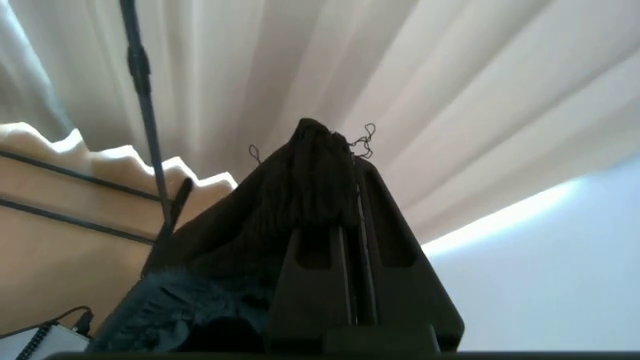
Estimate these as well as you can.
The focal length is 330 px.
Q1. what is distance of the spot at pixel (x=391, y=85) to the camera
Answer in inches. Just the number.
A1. 26.9

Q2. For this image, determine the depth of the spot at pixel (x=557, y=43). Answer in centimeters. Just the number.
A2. 53.1

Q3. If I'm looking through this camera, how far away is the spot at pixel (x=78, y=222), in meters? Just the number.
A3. 1.114

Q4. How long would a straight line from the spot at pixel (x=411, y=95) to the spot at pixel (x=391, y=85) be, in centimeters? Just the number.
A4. 5.1

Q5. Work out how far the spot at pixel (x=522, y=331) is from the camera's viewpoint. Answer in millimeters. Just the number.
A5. 848

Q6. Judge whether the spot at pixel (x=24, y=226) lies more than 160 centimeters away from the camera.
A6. nope

